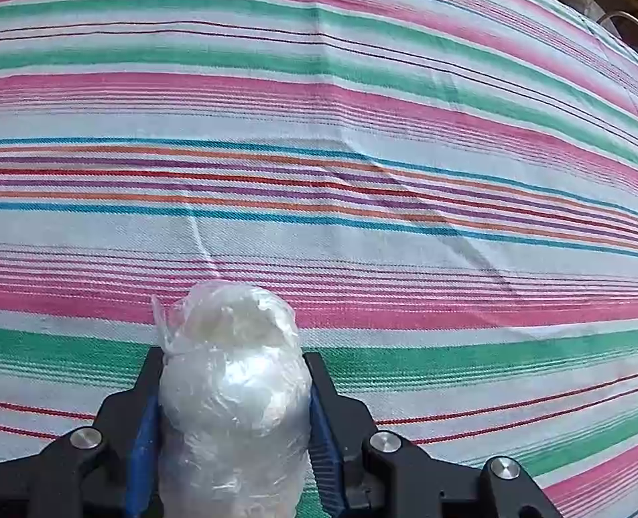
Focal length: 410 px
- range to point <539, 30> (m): 0.277
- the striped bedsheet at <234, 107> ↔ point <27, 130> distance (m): 0.087
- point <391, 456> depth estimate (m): 0.077
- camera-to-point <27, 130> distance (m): 0.129
